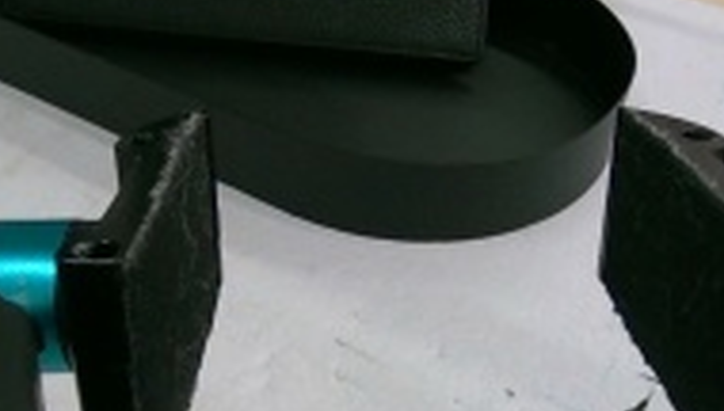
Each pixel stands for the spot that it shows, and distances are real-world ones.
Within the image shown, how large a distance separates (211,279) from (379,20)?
213mm

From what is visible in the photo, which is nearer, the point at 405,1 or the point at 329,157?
the point at 329,157

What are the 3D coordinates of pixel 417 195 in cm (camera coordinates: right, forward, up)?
(1.6, 23.7, 0.3)

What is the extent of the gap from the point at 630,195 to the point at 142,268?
0.204 ft

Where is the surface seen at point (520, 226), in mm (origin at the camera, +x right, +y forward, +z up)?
(48, 254, -6)

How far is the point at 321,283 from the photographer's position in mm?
233

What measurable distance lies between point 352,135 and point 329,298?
8.0cm

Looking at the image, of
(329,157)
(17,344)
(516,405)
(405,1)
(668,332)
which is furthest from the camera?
(405,1)

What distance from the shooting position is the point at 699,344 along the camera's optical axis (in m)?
0.088

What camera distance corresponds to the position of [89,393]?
3.17 inches

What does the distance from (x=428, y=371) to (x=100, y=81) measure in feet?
0.465

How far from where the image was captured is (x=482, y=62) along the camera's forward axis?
0.335 meters

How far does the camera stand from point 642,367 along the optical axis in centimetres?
21.7

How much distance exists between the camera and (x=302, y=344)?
0.216m

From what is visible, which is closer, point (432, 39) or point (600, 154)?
point (600, 154)

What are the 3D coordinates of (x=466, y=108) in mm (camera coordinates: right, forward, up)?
(39, 308, 36)

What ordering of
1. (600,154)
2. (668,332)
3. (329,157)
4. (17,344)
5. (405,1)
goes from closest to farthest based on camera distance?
1. (17,344)
2. (668,332)
3. (329,157)
4. (600,154)
5. (405,1)

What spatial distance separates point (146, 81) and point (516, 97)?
0.139m

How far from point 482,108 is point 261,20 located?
0.089m

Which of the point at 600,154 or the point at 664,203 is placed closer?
the point at 664,203

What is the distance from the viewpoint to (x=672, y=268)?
0.310 ft

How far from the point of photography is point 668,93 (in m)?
0.322

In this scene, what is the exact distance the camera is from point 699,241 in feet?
0.289
